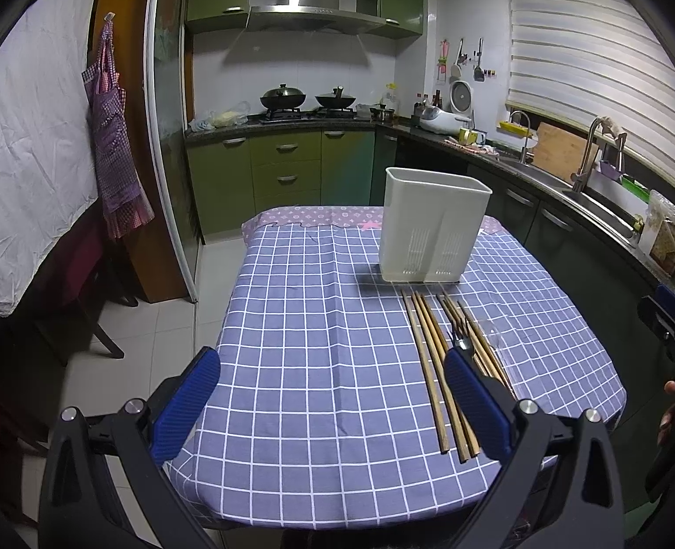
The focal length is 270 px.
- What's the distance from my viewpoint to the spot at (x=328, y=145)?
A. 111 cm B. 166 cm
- B
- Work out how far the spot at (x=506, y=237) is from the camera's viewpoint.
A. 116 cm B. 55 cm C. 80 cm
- B
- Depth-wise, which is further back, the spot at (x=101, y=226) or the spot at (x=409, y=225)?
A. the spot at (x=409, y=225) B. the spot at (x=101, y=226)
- B
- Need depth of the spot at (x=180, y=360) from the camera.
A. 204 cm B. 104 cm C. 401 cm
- B
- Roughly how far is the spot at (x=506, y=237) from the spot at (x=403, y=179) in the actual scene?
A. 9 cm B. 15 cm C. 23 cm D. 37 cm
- D
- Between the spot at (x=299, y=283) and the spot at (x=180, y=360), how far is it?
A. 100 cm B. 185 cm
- A
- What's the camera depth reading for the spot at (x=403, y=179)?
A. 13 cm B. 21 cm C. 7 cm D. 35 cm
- D
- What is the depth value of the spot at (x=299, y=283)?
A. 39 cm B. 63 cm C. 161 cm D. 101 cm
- A
